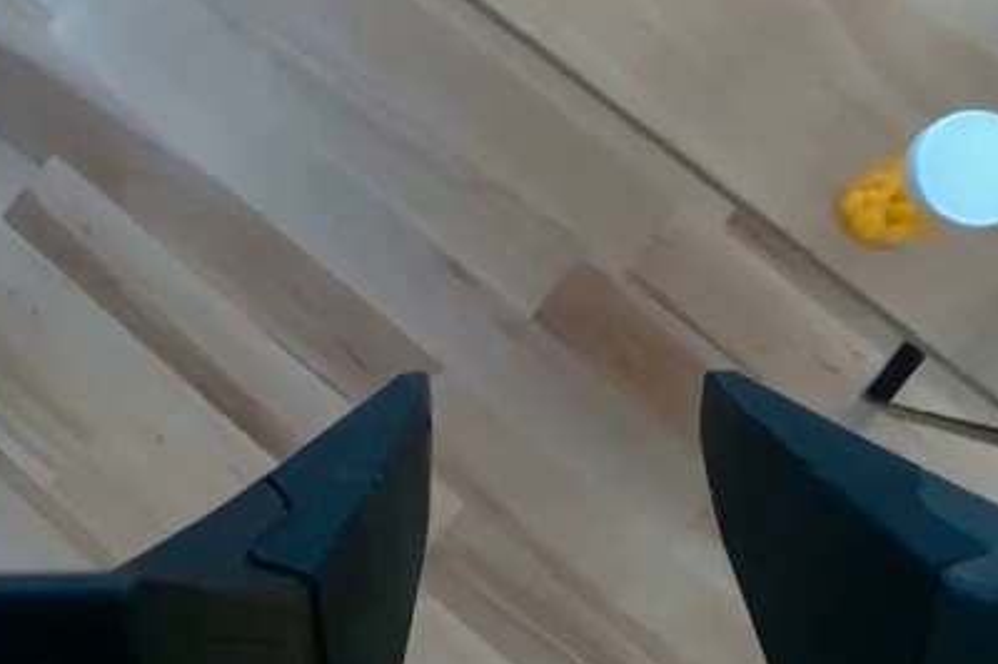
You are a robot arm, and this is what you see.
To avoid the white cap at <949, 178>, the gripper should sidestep left.
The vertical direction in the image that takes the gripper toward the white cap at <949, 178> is up.
